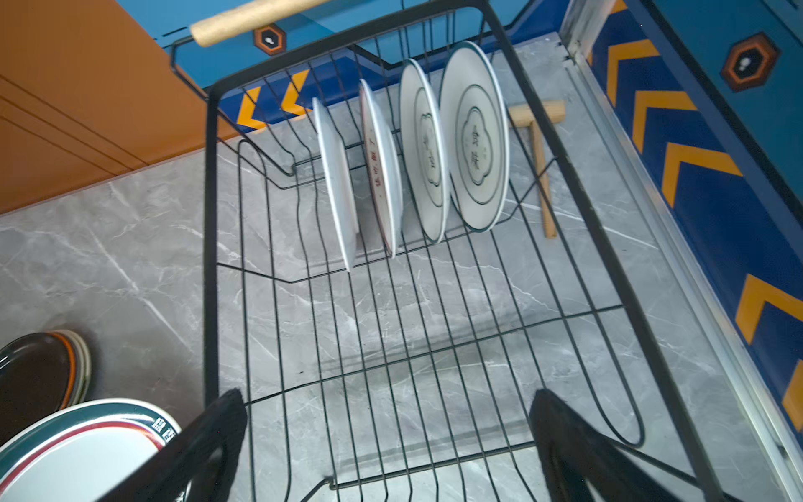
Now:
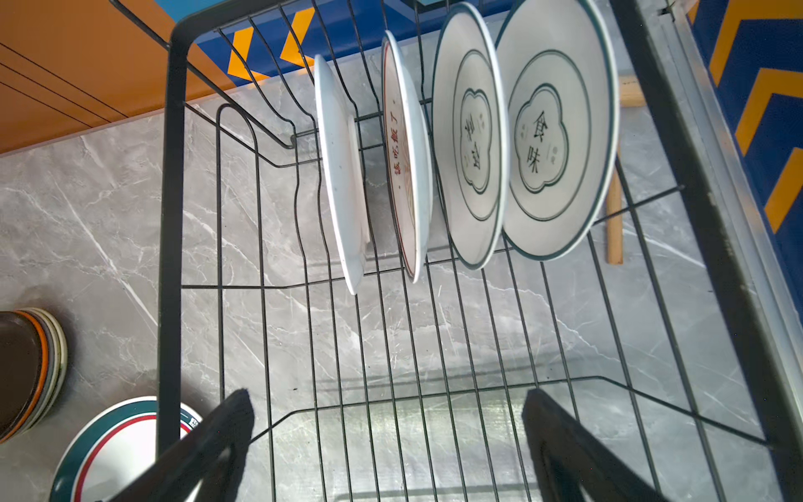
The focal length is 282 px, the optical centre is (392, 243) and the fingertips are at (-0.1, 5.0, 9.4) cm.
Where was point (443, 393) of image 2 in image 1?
[427, 357]
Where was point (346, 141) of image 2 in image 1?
[338, 159]
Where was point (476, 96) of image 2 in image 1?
[426, 117]
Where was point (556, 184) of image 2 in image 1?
[489, 174]
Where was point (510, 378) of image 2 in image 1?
[481, 338]
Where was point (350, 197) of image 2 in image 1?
[343, 201]
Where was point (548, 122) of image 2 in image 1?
[478, 132]
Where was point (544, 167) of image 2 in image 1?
[481, 164]
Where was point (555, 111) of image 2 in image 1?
[481, 124]
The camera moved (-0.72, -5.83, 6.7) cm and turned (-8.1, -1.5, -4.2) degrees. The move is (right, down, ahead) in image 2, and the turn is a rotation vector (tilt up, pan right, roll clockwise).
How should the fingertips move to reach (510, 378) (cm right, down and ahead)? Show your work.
Same point in image 1: (481, 338)
Lens distortion: small
Without the rotation = (481, 338) rotated by (8.1, 1.5, 4.2) degrees = (480, 302)
Disparity in y = 302 - 378 = -76 px
Pixels from centre = 302 - 243 = 59 px
Depth = (focal length · move down - pixels from centre · move ahead) / disparity = (282 · (-5.83) - 59 · 6.7) / (-76) = (-1644.06 - 395.3) / (-76) = -2039.36 / (-76) = 26.8 cm
Right of the camera ≈ 11.3 cm
Down from the camera ≈ 12.1 cm
Offset = (right, down, depth) - fingertips = (11.3, 12.1, 26.8) - (-0.1, 5.0, 9.4) = (11.4, 7.1, 17.4) cm
If I closed now, would that point be between the fingertips? no
